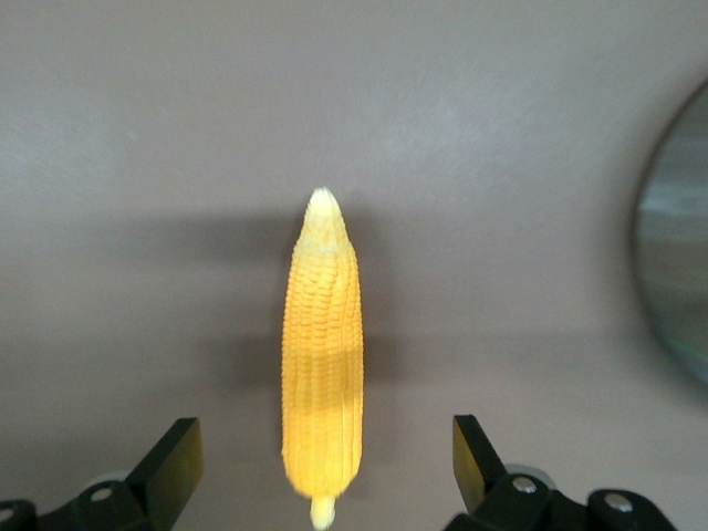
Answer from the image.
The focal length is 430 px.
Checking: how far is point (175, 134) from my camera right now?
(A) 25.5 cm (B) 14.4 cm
A
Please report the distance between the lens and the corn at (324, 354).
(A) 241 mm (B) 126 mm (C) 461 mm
A
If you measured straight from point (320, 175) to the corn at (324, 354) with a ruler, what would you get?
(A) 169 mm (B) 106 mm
B
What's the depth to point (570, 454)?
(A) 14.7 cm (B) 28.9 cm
B
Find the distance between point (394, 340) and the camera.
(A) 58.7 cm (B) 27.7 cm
B
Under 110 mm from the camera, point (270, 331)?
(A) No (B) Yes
A
